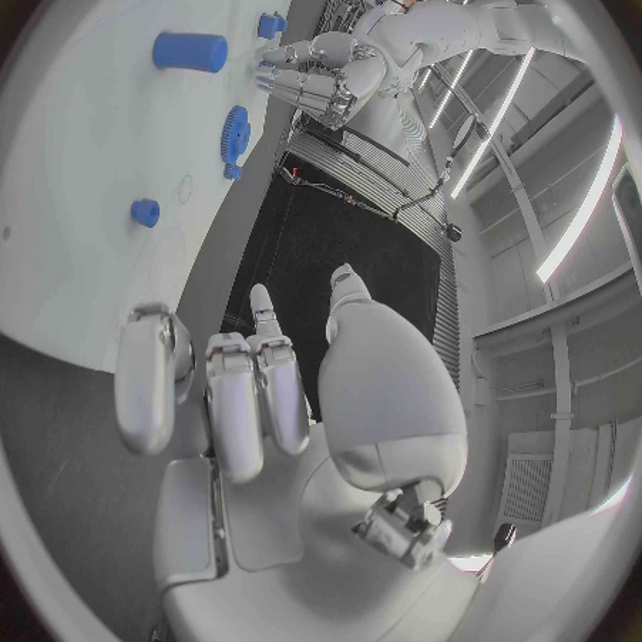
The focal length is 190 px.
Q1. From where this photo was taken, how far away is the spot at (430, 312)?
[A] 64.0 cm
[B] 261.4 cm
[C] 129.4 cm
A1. [C]

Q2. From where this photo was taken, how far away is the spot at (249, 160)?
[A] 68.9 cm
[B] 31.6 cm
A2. [B]

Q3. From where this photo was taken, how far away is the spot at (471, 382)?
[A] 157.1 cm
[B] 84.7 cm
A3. [A]

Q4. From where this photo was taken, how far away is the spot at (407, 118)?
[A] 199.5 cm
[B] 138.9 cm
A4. [A]

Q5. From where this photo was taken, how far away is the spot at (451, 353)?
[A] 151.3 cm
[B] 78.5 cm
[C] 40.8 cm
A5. [A]

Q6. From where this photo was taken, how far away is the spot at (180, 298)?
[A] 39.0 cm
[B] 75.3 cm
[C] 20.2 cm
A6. [C]

